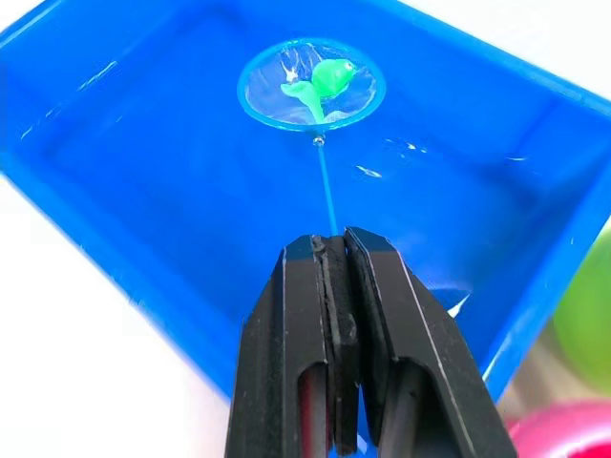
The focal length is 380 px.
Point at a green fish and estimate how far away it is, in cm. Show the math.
Location: (331, 73)
Opposite edges: (302, 103), (343, 59)
Size in the image = √((343 - 302)² + (103 - 59)²) = 60 px
True size ≈ 3.0 cm
Depth = focal length × true size / size in the image = 380 × 3.0 / 60 = 19.0 cm
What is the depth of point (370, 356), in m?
0.062
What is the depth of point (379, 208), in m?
0.203
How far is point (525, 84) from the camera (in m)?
0.172
